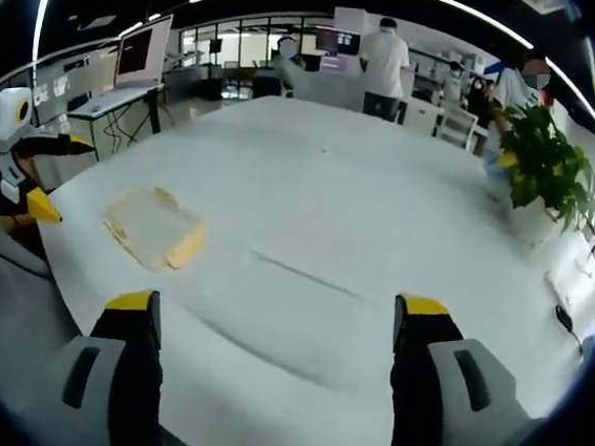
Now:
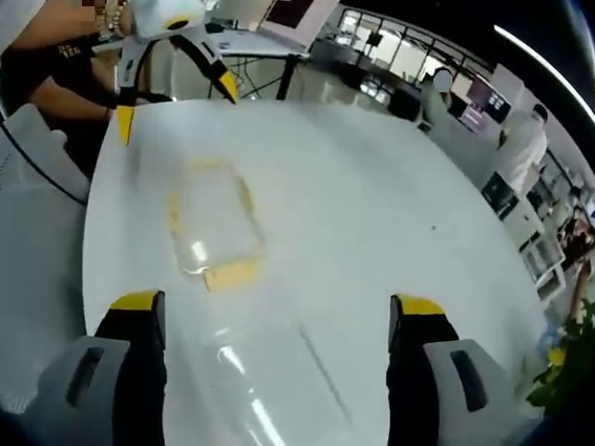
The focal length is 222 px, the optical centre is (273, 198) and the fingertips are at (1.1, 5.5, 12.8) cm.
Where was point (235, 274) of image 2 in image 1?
[189, 247]
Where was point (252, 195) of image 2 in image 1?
[173, 195]
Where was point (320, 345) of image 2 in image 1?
[284, 259]
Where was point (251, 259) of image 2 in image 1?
[194, 233]
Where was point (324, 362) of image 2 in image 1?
[297, 267]
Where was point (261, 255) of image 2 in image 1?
[203, 227]
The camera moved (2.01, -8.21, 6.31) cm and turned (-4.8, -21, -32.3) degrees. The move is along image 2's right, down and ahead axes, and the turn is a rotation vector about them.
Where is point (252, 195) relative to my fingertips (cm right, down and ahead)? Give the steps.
In image 1: (173, 195)
Lens distortion: too large to triangulate
Depth by eye: about 31.5 cm
Right of the camera = (x - centre x) * depth / focal length = (252 - 273) * 31.5 / 222 = -3.0 cm
Down from the camera = (y - centre y) * depth / focal length = (195 - 198) * 31.5 / 222 = -0.4 cm
From the fingertips = (right, down, depth) - fingertips = (-3.0, -0.4, 31.5) - (1.1, 5.5, 12.8) = (-4.1, -5.9, 18.7) cm
Between the fingers? no
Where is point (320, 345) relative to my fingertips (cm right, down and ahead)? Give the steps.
In image 1: (284, 259)
Lens distortion: too large to triangulate
Depth by eye: about 19.4 cm
Right of the camera: about 4.9 cm
Down from the camera: about 15.5 cm
From the fingertips = (right, down, depth) - fingertips = (4.9, 15.5, 19.4) - (1.1, 5.5, 12.8) = (3.8, 10.0, 6.6) cm
Between the fingers? no
